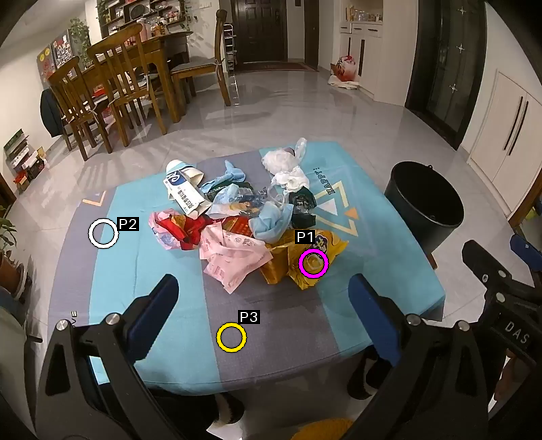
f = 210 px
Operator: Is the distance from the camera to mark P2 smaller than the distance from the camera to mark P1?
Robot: no
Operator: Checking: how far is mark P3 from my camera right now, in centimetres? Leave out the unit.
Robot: 28.3
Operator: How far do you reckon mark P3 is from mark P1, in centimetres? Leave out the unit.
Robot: 17.3
